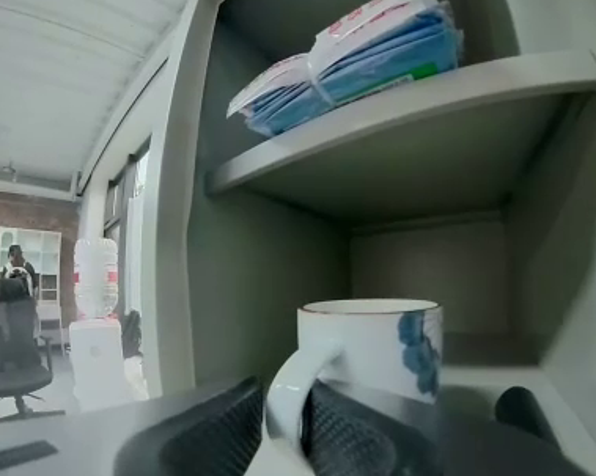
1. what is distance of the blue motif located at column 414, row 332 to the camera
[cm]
10.5 centimetres
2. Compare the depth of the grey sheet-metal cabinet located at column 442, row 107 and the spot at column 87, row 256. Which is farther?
the spot at column 87, row 256
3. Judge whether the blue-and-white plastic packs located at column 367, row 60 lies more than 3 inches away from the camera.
yes
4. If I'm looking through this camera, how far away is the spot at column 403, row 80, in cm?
11.2 centimetres
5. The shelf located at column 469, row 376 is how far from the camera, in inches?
7.5 inches
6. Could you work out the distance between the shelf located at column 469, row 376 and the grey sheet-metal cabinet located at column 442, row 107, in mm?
245 millimetres
